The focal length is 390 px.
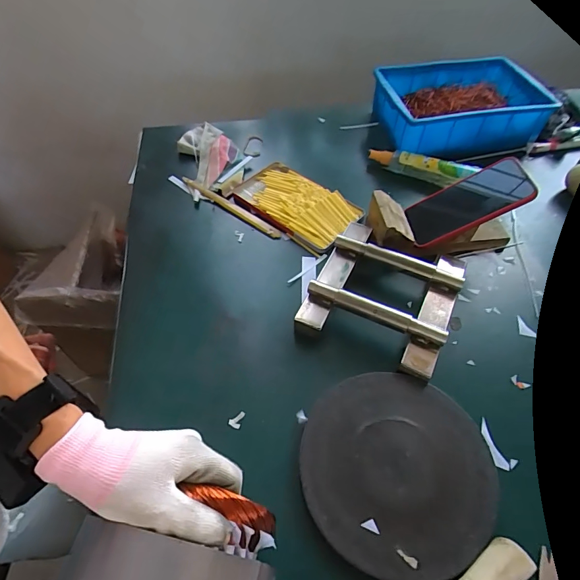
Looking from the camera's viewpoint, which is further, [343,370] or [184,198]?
[184,198]

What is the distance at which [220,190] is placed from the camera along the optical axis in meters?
0.655

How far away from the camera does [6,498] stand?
0.281m

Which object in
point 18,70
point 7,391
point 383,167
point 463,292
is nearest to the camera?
point 7,391

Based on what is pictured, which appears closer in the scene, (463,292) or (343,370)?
(343,370)

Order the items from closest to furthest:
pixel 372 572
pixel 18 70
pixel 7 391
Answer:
pixel 7 391, pixel 372 572, pixel 18 70

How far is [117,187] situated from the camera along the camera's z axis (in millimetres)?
1383

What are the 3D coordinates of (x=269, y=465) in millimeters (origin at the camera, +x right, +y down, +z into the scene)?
(-22, 185, 410)

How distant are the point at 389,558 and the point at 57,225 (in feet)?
4.813

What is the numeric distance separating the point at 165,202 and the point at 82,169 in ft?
3.127

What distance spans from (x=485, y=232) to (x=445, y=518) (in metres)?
0.402

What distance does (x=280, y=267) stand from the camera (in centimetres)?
57.6

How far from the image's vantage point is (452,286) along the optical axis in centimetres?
50.8

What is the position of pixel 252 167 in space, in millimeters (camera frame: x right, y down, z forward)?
(-70, -228, 722)

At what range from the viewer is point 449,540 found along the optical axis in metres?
0.359

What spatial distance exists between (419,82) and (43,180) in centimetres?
123.2

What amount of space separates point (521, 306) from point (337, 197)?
0.316 m

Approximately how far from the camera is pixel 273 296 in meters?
0.548

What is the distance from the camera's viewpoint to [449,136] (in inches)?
27.52

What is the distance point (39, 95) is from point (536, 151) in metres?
1.639

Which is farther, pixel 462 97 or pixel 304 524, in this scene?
pixel 462 97

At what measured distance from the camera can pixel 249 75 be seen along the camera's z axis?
1251mm

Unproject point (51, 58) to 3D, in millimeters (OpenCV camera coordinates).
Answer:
(-848, -823, 1383)
